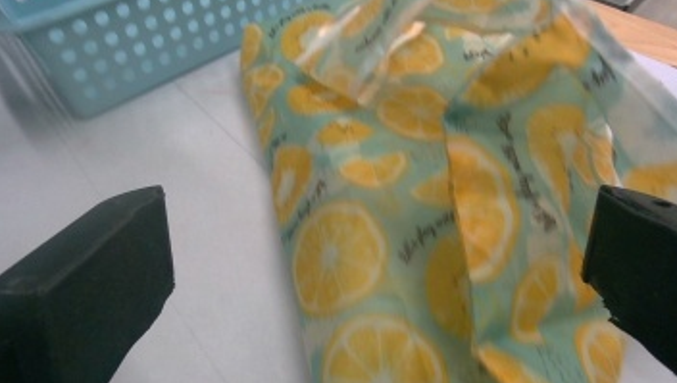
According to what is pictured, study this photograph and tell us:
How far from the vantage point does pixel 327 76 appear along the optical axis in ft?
0.776

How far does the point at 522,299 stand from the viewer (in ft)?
0.481

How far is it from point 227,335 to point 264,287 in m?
0.030

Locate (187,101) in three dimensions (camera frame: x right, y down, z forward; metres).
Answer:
(-0.118, -0.071, 0.324)

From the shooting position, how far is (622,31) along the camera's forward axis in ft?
1.294

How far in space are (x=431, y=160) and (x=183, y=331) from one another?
5.94 inches

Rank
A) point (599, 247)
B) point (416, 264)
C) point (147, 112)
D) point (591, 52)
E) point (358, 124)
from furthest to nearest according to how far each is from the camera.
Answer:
point (147, 112) > point (358, 124) > point (416, 264) > point (591, 52) > point (599, 247)

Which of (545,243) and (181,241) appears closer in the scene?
(545,243)

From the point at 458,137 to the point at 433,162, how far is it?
56 mm

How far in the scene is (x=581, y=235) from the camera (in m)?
0.155

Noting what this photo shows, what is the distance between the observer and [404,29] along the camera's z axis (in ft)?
0.655

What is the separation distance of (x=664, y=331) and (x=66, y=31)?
1.066 feet

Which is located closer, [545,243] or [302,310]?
[545,243]

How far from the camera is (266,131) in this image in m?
0.261

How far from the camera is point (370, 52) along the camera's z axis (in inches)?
8.28

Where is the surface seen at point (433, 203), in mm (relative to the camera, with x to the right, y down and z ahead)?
(44, 5, 194)

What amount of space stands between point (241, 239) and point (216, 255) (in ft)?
0.053

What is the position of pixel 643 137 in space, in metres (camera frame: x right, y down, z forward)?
(0.106, -0.019, 0.144)

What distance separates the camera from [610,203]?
8.3cm

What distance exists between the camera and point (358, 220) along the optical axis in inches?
7.47

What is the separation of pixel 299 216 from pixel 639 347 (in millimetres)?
175

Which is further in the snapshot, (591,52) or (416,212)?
(416,212)

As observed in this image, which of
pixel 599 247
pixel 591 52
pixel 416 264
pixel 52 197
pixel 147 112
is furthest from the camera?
pixel 147 112
